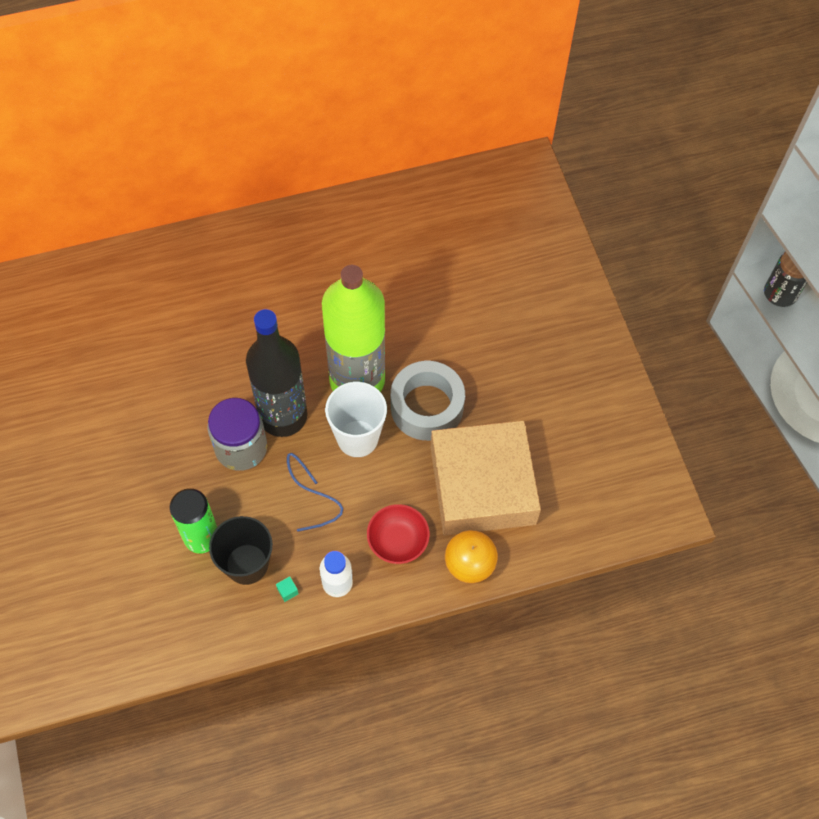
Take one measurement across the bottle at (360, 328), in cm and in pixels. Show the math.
Physical size ≈ 8.5 cm
Edges: (324, 328), (384, 328)
Size in pixels = 384 − 324 = 60 px
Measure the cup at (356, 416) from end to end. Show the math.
Physical size ≈ 11.4 cm
Edges: (356, 382), (356, 456)
Size in pixels = 456 − 382 = 74 px
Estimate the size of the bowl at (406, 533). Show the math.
Physical size ≈ 9.1 cm
Edges: (367, 533), (428, 533)
Size in pixels = 428 − 367 = 61 px
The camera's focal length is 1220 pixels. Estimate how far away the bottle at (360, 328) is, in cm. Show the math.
Depth = focal length × physical size ÷ size in pixels = 1220 × 8.5 ÷ 60 = 172.8 cm
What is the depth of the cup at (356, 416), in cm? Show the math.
Depth = focal length × physical size ÷ size in pixels = 1220 × 11.4 ÷ 74 = 187.9 cm
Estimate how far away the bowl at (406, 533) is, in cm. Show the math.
Depth = focal length × physical size ÷ size in pixels = 1220 × 9.1 ÷ 61 = 182.0 cm
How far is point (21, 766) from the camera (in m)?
2.28
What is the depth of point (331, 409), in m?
1.80
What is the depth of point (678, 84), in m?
3.00
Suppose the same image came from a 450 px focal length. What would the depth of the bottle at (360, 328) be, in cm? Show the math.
Depth = focal length × physical size ÷ size in pixels = 450 × 8.5 ÷ 60 = 63.8 cm
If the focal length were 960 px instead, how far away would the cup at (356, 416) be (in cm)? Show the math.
Depth = focal length × physical size ÷ size in pixels = 960 × 11.4 ÷ 74 = 147.9 cm
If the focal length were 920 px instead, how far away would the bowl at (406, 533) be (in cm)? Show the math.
Depth = focal length × physical size ÷ size in pixels = 920 × 9.1 ÷ 61 = 137.2 cm
